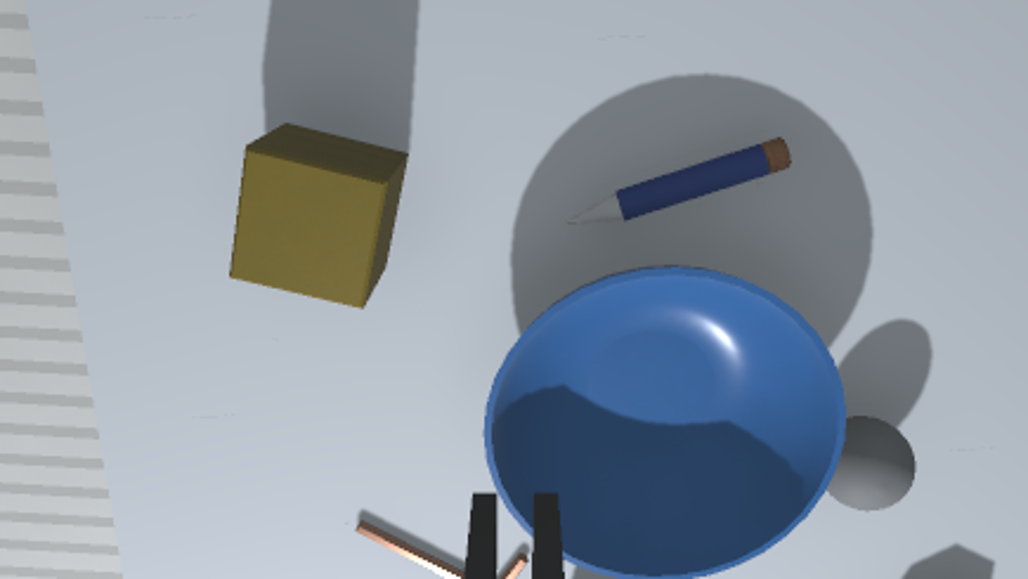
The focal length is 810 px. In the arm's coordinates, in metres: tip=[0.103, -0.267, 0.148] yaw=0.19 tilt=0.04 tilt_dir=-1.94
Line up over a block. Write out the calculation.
Block: pixel (317, 213)
Going straight down, the gripper lands at: (532, 166)
Offset right in the picture ≈ -0.074 m
Offset up in the picture ≈ -0.007 m
Picture right, in the arm's axes = (cos(yaw), sin(yaw)) = (cos(0.19), sin(0.19)) = (0.982, 0.189)
Picture up, in the arm's axes = (-sin(yaw), cos(yaw)) = (-0.189, 0.982)
Move = offset right × picture right + offset up × picture up = -0.074 × (0.982, 0.189) + (-0.007) × (-0.189, 0.982) = (-0.071, -0.021) m
New position = tip + move = (0.103, -0.267) + (-0.071, -0.021) = (0.032, -0.288) m
Distance to move = √((-0.071)² + (-0.021)²) = 0.074 m
Lined up already (within 0.02 m)? 0.074 ≥ 0.02, so no
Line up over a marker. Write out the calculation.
Marker: pixel (691, 183)
Going straight down, the gripper lands at: (532, 166)
Offset right in the picture ≈ 0.062 m
Offset up in the picture ≈ -0.002 m
Picture right, in the arm's axes = (cos(yaw), sin(yaw)) = (cos(0.19), sin(0.19)) = (0.982, 0.189)
Picture up, in the arm's axes = (-sin(yaw), cos(yaw)) = (-0.189, 0.982)
Move = offset right × picture right + offset up × picture up = 0.062 × (0.982, 0.189) + (-0.002) × (-0.189, 0.982) = (0.061, 0.010) m
New position = tip + move = (0.103, -0.267) + (0.061, 0.010) = (0.164, -0.257) m
Distance to move = √(0.061² + 0.010²) = 0.062 m
Lined up already (within 0.02 m)? 0.062 ≥ 0.02, so no
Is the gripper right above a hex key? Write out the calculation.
Hex key: pixel (438, 563)
Going straight down, the gripper lands at: (532, 166)
Offset right in the picture ≈ -0.041 m
Offset up in the picture ≈ -0.193 m
Picture right, in the arm's axes = (cos(yaw), sin(yaw)) = (cos(0.19), sin(0.19)) = (0.982, 0.189)
Picture up, in the arm's axes = (-sin(yaw), cos(yaw)) = (-0.189, 0.982)
Move = offset right × picture right + offset up × picture up = -0.041 × (0.982, 0.189) + (-0.193) × (-0.189, 0.982) = (-0.004, -0.197) m
New position = tip + move = (0.103, -0.267) + (-0.004, -0.197) = (0.099, -0.464) m
Distance to move = √((-0.004)² + (-0.197)²) = 0.197 m
Lined up (within 0.02 m)? 0.197 ≥ 0.02, so no
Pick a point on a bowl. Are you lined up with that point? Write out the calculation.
Bowl: pixel (667, 421)
Going straight down, the gripper lands at: (532, 166)
Offset right in the picture ≈ 0.063 m
Offset up in the picture ≈ -0.112 m
Picture right, in the arm's axes = (cos(yaw), sin(yaw)) = (cos(0.19), sin(0.19)) = (0.982, 0.189)
Picture up, in the arm's axes = (-sin(yaw), cos(yaw)) = (-0.189, 0.982)
Move = offset right × picture right + offset up × picture up = 0.063 × (0.982, 0.189) + (-0.112) × (-0.189, 0.982) = (0.083, -0.098) m
New position = tip + move = (0.103, -0.267) + (0.083, -0.098) = (0.186, -0.365) m
Distance to move = √(0.083² + (-0.098)²) = 0.128 m
Lined up (within 0.02 m)? 0.128 ≥ 0.02, so no
